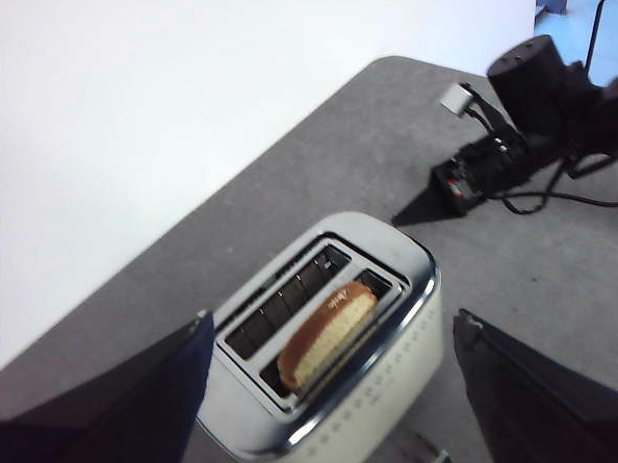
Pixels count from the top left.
| jaw tips to the bread @ (327, 335) forward along the approach axis | 21.0 centimetres |
| lateral and vertical end effector move to the bread @ (327, 335) | 0.6 centimetres to the left, 13.8 centimetres down |
